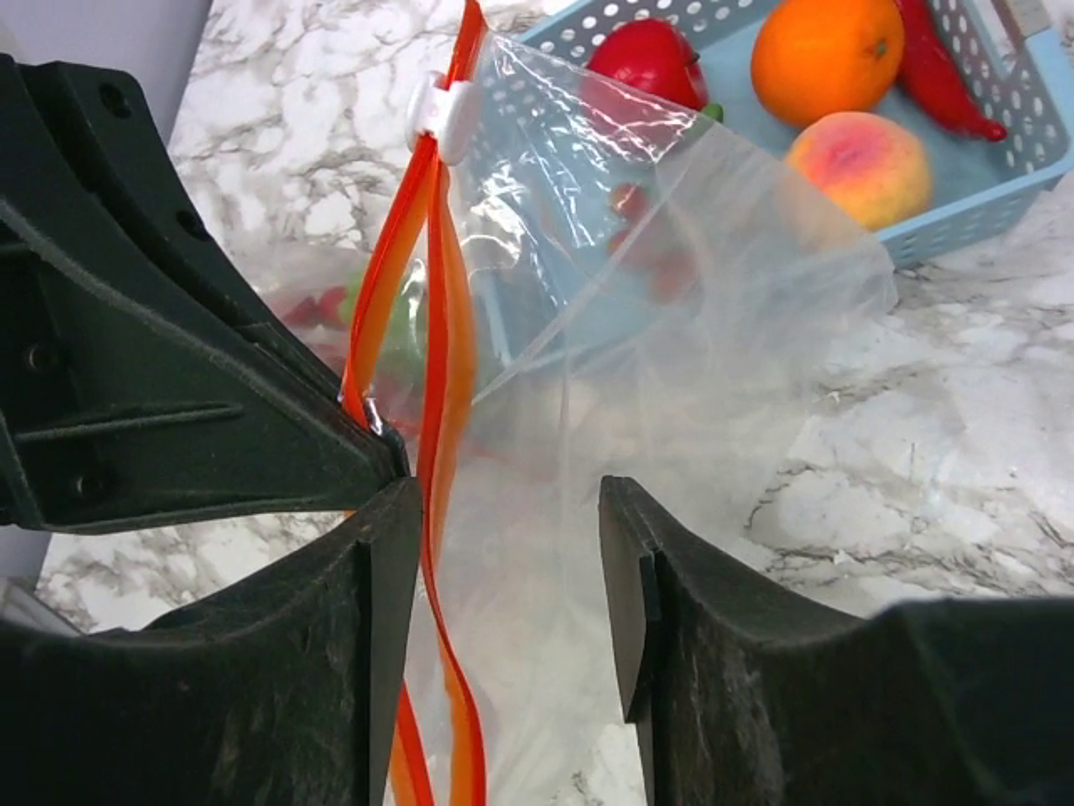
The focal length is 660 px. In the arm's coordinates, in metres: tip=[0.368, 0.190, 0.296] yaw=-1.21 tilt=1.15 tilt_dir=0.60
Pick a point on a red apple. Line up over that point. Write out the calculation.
Red apple: pixel (648, 61)
Spot straight below the gripper: (740, 523)
Offset right in the image: about -0.016 m
Offset up in the image: about 0.260 m
Image right, in the arm's axes = (cos(yaw), sin(yaw)) = (cos(-1.21), sin(-1.21)) = (0.353, -0.936)
Image up, in the arm's axes = (-sin(yaw), cos(yaw)) = (0.936, 0.353)
Move = offset right * image right + offset up * image up = -0.016 * (0.353, -0.936) + 0.260 * (0.936, 0.353) = (0.238, 0.107) m
Target = tip + move = (0.368, 0.190) + (0.238, 0.107) = (0.606, 0.297) m
Distance to move = sqrt(0.238^2 + 0.107^2) = 0.261 m
Lined up to begin with (within 0.02 m)? 0.261 >= 0.02, so no
